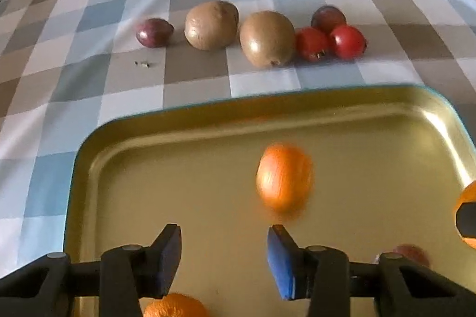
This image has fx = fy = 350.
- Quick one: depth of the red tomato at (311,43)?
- 0.304 meters or so.
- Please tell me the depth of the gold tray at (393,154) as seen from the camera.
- About 0.257 meters.
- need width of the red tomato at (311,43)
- The red tomato at (311,43): about 0.033 meters.
